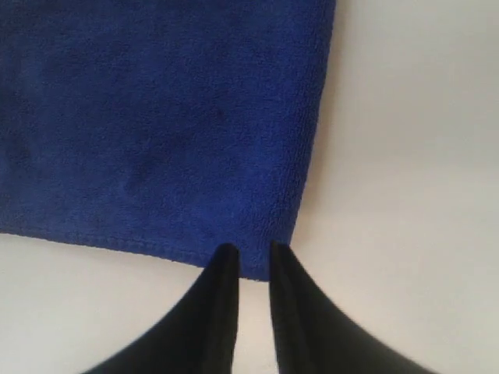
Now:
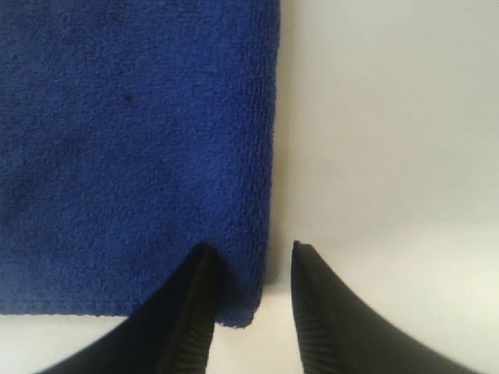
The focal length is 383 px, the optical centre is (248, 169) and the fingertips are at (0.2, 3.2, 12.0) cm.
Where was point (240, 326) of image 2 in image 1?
[261, 279]
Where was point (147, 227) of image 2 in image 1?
[219, 200]
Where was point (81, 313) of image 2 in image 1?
[163, 256]
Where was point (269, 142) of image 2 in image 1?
[310, 148]
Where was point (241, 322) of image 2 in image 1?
[261, 277]
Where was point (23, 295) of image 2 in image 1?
[132, 236]
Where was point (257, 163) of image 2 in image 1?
[300, 161]
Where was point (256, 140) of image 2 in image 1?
[301, 146]
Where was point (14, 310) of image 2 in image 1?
[123, 247]
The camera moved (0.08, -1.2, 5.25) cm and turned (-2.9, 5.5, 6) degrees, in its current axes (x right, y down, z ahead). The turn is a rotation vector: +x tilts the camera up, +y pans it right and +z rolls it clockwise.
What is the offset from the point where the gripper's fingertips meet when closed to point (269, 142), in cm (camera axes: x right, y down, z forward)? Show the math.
Same point in image 1: (310, 148)
Lens distortion: small
With the camera's turn undone = (310, 148) rotated by (2.9, -5.5, -6) degrees = (269, 124)
Disparity in y = 124 - 142 = -18 px
Pixels from centre = 124 - 169 = -45 px
Depth = (focal length × move down - pixels from centre × move ahead) / disparity = (383 × (-1.2) - (-45) × 5.25) / (-18) = (-459.6 - (-236.25)) / (-18) = -223.35 / (-18) = 12.4 cm
Right of the camera = (x - centre x) × depth / focal length = (269 - 248) × 12.4 / 383 = 0.7 cm
Down from the camera = (y - centre y) × depth / focal length = (142 - 169) × 12.4 / 383 = -0.9 cm
From the fingertips = (right, down, depth) - fingertips = (0.7, -0.9, 12.4) - (0.2, 3.2, 12.0) = (0.5, -4.1, 0.4) cm
If I closed now, would that point be between the fingertips? no
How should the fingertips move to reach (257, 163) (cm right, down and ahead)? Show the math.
Same point in image 1: (300, 161)
Lens distortion: small
With the camera's turn undone = (300, 161) rotated by (2.9, -5.5, -6) degrees = (261, 138)
Disparity in y = 138 - 163 = -25 px
Pixels from centre = 138 - 169 = -31 px
Depth = (focal length × move down - pixels from centre × move ahead) / disparity = (383 × (-1.2) - (-31) × 5.25) / (-25) = (-459.6 - (-162.75)) / (-25) = -296.85 / (-25) = 11.9 cm
Right of the camera = (x - centre x) × depth / focal length = (257 - 248) × 11.9 / 383 = 0.3 cm
Down from the camera = (y - centre y) × depth / focal length = (163 - 169) × 11.9 / 383 = -0.2 cm
From the fingertips = (right, down, depth) - fingertips = (0.3, -0.2, 11.9) - (0.2, 3.2, 12.0) = (0.1, -3.4, -0.1) cm
If I closed now, would that point be between the fingertips? no
